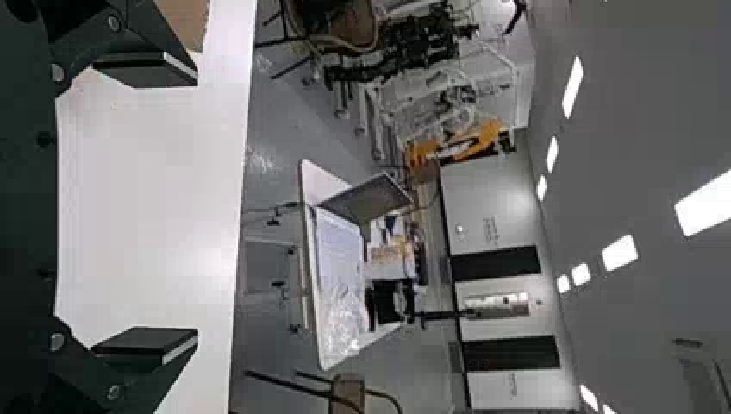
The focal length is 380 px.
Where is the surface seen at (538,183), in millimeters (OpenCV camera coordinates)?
(4237, -547, 9455)

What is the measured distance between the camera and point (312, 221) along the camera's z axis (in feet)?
3.537

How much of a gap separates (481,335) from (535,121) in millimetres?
5352

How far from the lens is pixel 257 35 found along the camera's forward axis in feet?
7.866

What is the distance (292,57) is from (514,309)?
8.576m

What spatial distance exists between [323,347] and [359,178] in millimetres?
3073

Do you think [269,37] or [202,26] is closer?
[202,26]

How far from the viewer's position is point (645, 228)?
12.459 feet

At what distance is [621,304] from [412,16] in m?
4.495

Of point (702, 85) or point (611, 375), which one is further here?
point (611, 375)

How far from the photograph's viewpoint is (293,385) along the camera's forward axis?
1638 millimetres

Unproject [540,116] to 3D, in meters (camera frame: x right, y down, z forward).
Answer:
(3.566, -1.877, 7.867)

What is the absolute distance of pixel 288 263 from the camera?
7.621 feet

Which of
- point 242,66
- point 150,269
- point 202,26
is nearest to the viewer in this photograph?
point 202,26

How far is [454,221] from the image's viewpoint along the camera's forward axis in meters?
10.318

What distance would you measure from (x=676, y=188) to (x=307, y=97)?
314.0cm

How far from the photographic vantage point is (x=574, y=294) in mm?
7594

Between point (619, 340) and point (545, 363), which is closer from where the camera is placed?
point (619, 340)

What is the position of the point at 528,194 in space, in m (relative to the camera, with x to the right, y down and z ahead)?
(4.141, -0.297, 9.857)

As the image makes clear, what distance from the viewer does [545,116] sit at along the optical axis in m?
7.432

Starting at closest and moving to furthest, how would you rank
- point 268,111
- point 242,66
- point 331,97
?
point 242,66
point 268,111
point 331,97

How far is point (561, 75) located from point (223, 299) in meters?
6.634

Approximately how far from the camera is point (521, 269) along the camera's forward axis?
9541 mm
